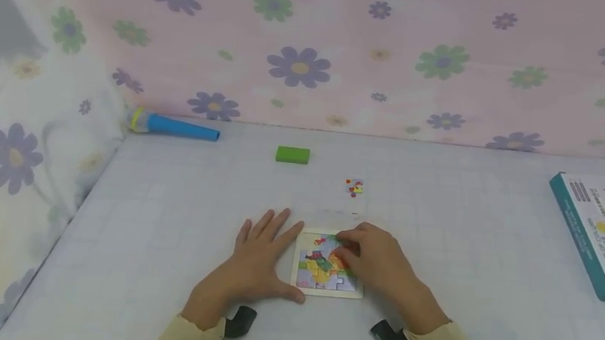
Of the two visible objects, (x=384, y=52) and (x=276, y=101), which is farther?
(x=276, y=101)

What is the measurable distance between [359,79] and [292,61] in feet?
0.361

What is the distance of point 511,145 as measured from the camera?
64.5cm

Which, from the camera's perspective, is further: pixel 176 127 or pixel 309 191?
pixel 176 127

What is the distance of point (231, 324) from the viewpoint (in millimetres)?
485

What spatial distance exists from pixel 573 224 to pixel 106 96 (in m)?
0.823

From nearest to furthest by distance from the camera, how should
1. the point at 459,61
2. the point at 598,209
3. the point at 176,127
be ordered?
the point at 459,61 → the point at 598,209 → the point at 176,127

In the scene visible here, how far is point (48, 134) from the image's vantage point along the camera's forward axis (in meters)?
0.526

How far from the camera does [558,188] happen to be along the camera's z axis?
0.591 metres

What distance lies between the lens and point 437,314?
1.443 ft

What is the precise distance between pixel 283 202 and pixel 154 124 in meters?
0.305

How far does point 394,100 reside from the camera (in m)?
0.562

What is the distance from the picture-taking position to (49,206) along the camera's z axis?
0.550 m

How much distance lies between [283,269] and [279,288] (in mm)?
46

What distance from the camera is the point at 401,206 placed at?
1.991 feet

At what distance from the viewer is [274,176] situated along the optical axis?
65.1 centimetres

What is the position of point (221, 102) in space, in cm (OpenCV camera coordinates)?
(-15.5, -14.5, 67.3)

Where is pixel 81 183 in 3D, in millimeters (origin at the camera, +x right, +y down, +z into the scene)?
(-369, 22, 624)

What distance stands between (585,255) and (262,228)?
51.4 cm

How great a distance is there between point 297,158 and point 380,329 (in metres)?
0.334

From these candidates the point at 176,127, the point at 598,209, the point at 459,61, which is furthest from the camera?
the point at 176,127

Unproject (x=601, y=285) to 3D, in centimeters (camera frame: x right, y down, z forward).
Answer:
(44.2, 19.0, 50.3)

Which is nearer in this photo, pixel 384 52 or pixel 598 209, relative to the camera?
pixel 384 52
